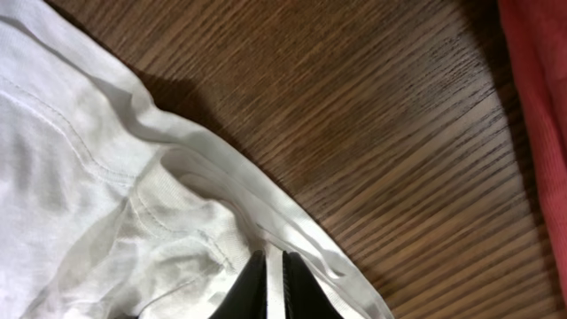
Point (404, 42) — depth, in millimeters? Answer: 91 millimeters from the camera.
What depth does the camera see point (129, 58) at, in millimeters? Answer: Depth: 97 millimeters.
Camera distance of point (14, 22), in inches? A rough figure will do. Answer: Roughly 4 inches from the viewpoint.
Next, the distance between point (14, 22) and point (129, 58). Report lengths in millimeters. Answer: About 38 millimeters.
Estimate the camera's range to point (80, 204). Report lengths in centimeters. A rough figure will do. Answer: About 11 centimeters.
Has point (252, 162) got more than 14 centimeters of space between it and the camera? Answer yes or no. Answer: no
